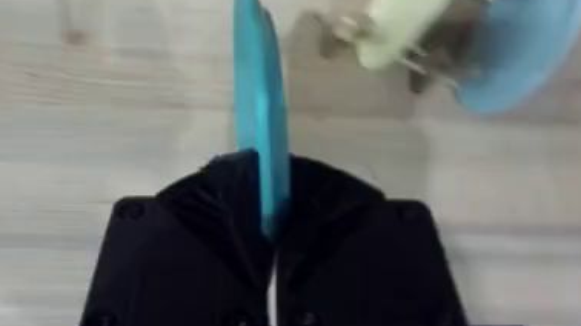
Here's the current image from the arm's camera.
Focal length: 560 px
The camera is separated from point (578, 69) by 42.9 centimetres.
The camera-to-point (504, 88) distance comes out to 33.9 centimetres.
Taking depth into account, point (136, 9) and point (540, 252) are 36.1 centimetres apart.
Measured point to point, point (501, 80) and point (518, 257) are 16.7 centimetres apart.
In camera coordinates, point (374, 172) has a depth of 43.6 centimetres.
